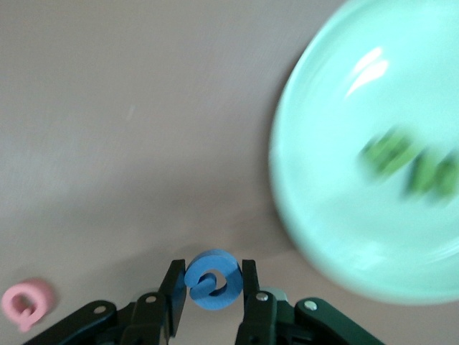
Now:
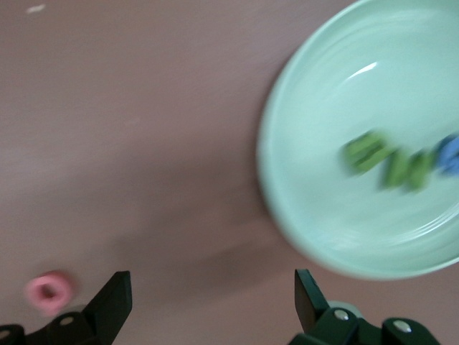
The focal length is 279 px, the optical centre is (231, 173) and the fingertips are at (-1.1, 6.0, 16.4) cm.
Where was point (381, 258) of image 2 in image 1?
[411, 277]
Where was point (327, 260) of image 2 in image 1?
[351, 278]
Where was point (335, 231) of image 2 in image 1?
[356, 246]
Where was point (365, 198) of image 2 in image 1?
[388, 208]
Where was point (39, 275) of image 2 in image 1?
[17, 283]
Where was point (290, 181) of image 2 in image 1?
[305, 188]
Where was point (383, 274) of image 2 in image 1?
[416, 295]
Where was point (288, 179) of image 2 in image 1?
[303, 185]
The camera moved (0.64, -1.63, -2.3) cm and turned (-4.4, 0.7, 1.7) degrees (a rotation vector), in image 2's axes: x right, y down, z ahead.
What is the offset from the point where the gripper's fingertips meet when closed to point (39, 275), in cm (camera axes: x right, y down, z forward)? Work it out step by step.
In image 1: (17, 283)
Lens distortion: small, but the point shifts too little to triangulate reliably
Depth ≈ 23.8 cm
Right of the camera ≈ -16.6 cm
Down from the camera ≈ 8.8 cm
Offset = (right, down, depth) - fingertips = (-16.6, 8.8, 23.8) - (-1.1, 6.0, 16.4) = (-15.5, 2.8, 7.4) cm
Is that point where the fingertips would close? no
